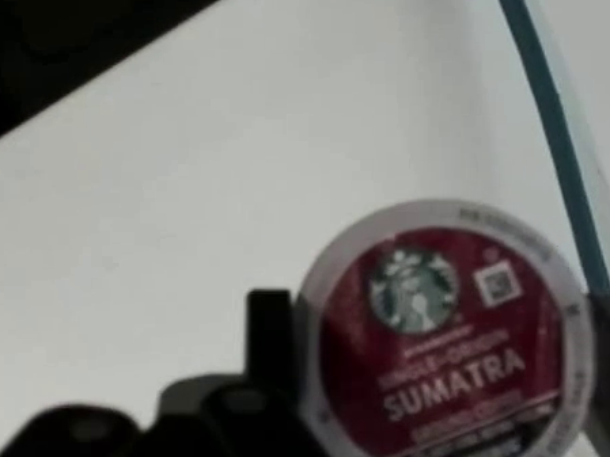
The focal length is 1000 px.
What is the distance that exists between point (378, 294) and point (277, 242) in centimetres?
22.0

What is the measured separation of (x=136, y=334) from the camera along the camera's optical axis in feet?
1.183

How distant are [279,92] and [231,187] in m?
0.039

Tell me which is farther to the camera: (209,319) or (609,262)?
(609,262)

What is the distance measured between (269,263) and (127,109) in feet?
0.255

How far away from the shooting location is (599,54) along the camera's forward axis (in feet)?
1.333

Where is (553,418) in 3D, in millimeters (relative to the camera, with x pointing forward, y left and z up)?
(154, -38, -29)

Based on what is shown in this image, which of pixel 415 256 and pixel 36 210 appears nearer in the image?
pixel 415 256

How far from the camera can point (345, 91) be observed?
37.8 centimetres

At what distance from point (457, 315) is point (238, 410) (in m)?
0.045

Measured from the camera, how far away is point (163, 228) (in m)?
0.361

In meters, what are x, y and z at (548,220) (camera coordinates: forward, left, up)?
(0.407, -0.097, 0.003)

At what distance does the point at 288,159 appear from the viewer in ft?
1.225

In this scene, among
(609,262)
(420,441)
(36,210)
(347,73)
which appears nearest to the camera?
(420,441)

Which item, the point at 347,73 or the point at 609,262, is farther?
the point at 609,262

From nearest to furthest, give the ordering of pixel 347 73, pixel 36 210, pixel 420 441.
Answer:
pixel 420 441 → pixel 36 210 → pixel 347 73

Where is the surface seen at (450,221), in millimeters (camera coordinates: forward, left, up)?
(156, -22, 1)

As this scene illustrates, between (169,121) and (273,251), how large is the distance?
6.2 centimetres

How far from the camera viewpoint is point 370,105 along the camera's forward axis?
0.382 metres

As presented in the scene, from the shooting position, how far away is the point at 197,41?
0.361 metres

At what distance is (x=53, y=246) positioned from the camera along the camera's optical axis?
35.0 centimetres

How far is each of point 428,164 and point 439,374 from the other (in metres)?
0.242

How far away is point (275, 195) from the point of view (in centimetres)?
37.3
